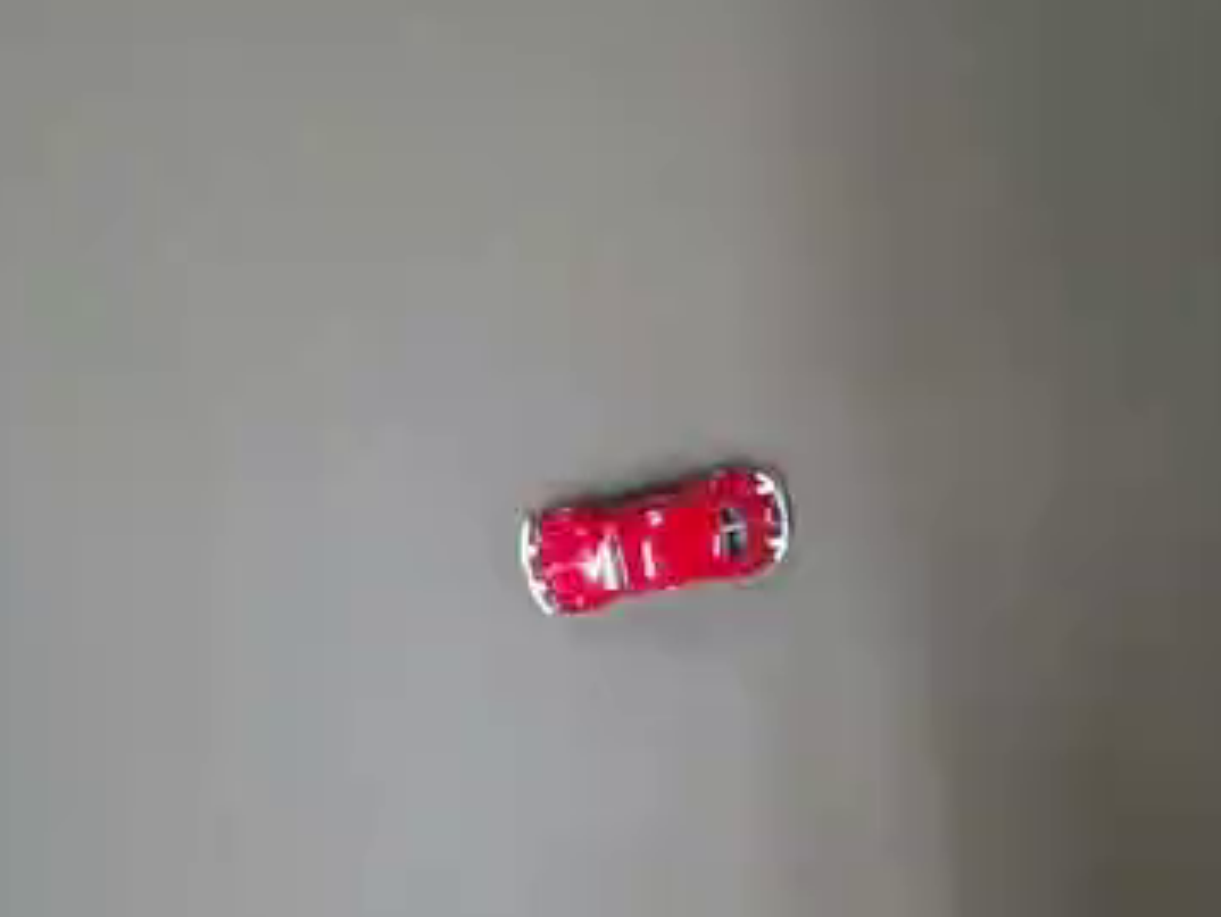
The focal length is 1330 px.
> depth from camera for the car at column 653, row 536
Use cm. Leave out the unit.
57.8
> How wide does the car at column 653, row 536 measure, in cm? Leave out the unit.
4.7
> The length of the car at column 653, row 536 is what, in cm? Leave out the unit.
12.1
